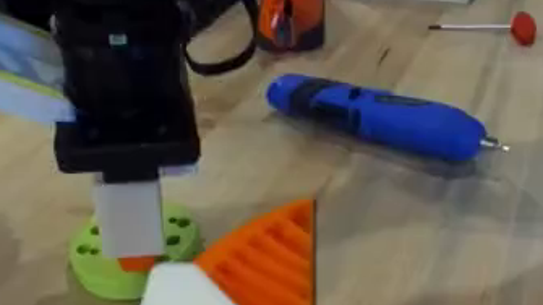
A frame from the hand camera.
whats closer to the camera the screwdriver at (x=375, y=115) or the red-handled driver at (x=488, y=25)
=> The screwdriver.
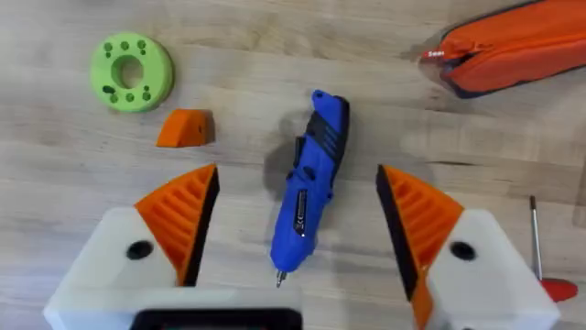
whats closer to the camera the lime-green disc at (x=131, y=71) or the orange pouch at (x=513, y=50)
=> The orange pouch.
